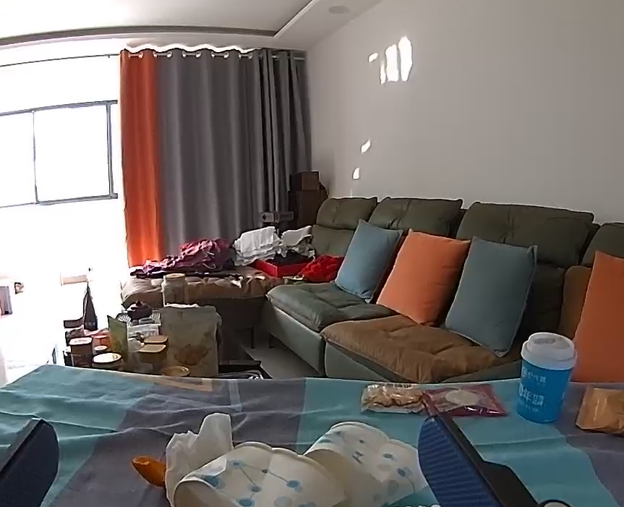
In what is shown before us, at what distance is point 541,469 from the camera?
30.0 cm

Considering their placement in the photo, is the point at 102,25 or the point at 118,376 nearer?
the point at 118,376

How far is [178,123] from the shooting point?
143.75 inches

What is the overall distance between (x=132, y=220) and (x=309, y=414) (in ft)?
11.671

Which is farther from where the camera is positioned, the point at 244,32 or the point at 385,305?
the point at 244,32

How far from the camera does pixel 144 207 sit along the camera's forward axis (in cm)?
362.5

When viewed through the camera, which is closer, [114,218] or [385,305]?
[385,305]

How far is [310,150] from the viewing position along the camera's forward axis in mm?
4139

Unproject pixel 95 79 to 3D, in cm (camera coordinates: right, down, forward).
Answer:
(-193.7, -168.7, 356.9)

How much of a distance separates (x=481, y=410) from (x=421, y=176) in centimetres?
238.9

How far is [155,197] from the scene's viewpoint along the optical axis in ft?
11.963

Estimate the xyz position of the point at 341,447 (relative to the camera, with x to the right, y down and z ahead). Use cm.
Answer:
(2.3, 12.5, 27.2)

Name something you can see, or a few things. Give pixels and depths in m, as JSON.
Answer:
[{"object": "crushed paper cup", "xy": [226, 486], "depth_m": 0.226}]

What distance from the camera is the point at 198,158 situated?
376.7 centimetres

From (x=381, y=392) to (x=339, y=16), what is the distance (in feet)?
11.304

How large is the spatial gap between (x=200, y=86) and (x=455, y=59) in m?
2.337

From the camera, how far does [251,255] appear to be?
313.3cm

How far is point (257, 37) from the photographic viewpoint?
3619 millimetres
